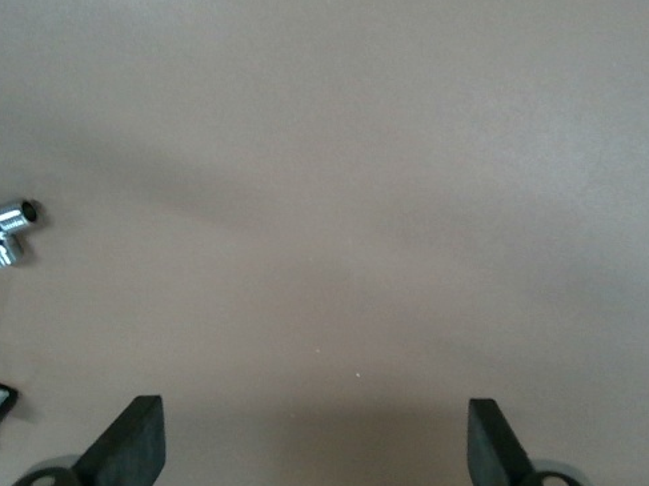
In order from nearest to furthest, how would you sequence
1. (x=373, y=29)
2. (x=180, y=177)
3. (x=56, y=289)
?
(x=373, y=29) → (x=180, y=177) → (x=56, y=289)

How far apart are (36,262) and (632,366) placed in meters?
0.438

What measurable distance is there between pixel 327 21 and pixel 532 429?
13.21 inches

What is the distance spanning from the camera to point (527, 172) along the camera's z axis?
340 millimetres

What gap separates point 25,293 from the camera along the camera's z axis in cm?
36.4

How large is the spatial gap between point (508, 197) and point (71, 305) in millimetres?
310

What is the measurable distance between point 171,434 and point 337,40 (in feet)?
1.009

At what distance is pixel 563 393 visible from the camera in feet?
1.276

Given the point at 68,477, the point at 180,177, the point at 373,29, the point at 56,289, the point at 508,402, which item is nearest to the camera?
the point at 68,477

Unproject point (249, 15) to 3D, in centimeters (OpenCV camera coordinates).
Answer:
(-4.5, -13.9, 31.3)

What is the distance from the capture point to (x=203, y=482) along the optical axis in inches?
16.12

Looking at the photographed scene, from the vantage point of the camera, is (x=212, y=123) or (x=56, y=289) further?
(x=56, y=289)

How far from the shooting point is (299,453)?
40.2 centimetres

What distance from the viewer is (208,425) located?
0.394m

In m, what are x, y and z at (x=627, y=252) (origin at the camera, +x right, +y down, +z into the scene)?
(0.216, 0.007, 0.357)

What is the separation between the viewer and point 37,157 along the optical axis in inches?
13.27

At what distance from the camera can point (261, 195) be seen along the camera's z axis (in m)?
0.344

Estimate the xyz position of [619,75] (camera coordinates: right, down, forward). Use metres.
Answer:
(0.191, -0.109, 0.322)

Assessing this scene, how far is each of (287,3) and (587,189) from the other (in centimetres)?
23.2

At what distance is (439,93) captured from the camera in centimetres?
32.6

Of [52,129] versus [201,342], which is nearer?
[52,129]

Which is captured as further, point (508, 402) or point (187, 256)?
point (508, 402)

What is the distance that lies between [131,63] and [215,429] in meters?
0.265
